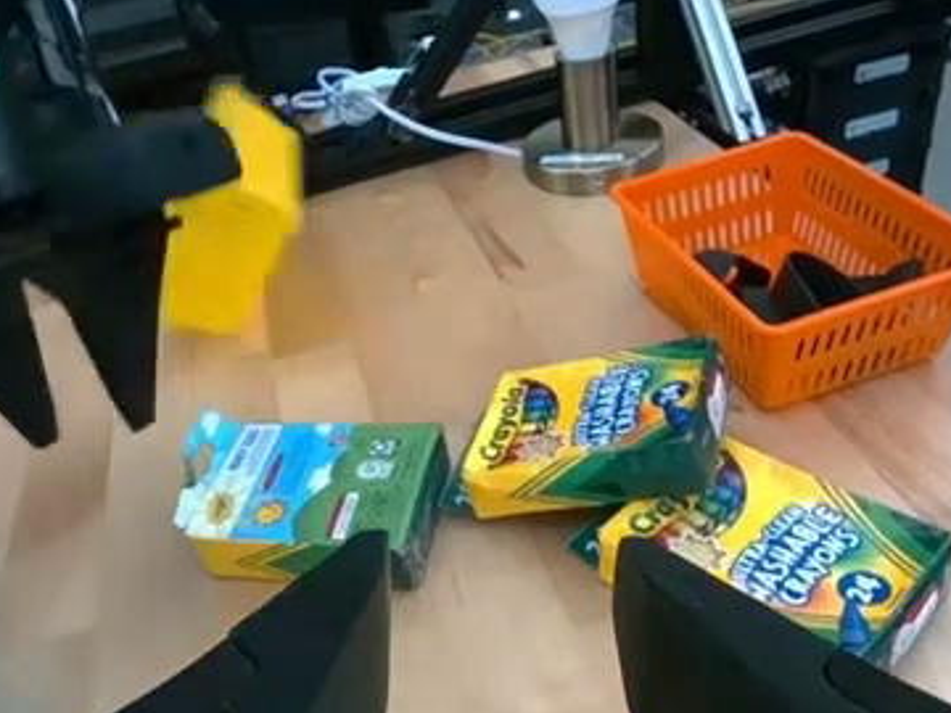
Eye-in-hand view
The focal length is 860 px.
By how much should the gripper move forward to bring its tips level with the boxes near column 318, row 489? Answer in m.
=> 0.230 metres
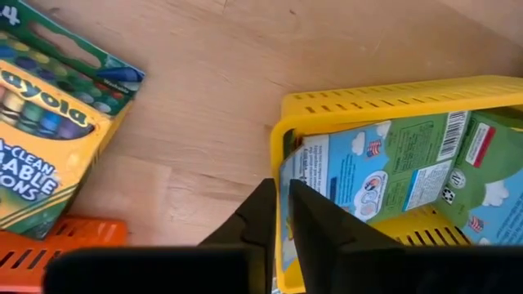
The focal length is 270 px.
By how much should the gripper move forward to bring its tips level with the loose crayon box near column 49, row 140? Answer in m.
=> 0.023 metres
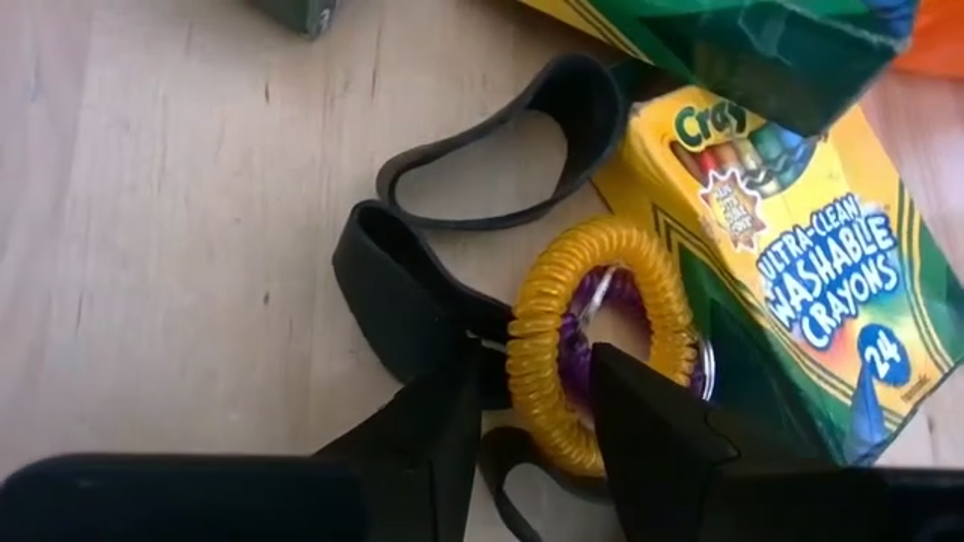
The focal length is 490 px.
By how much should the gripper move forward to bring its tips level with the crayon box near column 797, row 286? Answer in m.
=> 0.014 metres
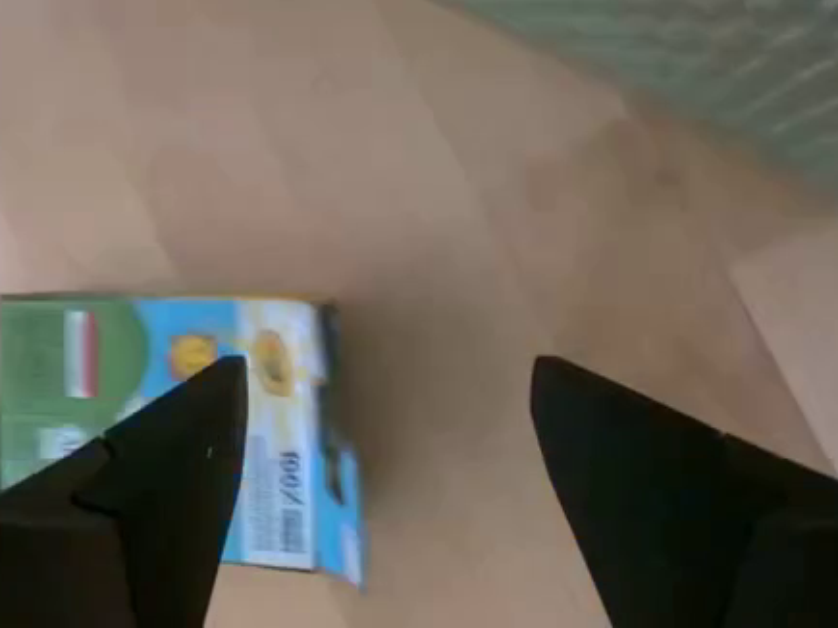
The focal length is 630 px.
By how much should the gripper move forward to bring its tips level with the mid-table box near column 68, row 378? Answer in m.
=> 0.058 metres
